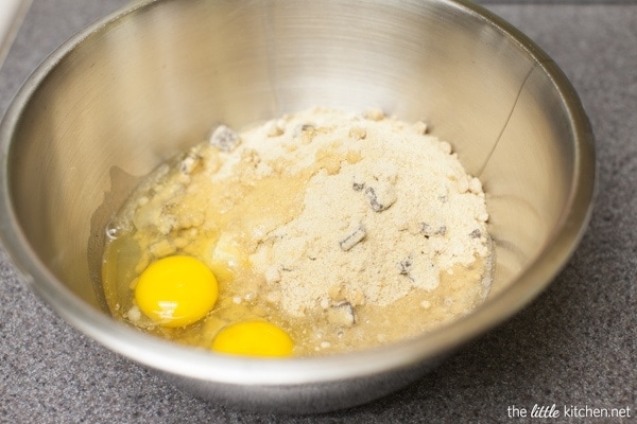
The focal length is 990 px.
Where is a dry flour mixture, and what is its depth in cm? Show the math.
Pixel: (307, 235)
Edge pixels: (106, 251), (485, 219)
Size in the image = √((485 − 106)² + (251 − 219)²) = 380 px
Real size ≈ 18.5 cm
Depth = focal length × real size / size in the image = 990 × 18.5 / 380 = 48.2 cm
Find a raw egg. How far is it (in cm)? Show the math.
Pixel: (176, 290)
Edge pixels: (135, 297), (217, 284)
Size in the image = √((217 − 135)² + (297 − 284)²) = 83 px
Real size ≈ 3.9 cm
Depth = focal length × real size / size in the image = 990 × 3.9 / 83 = 46.5 cm
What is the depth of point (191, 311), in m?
0.463
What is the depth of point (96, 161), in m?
0.507
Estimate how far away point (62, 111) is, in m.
0.475
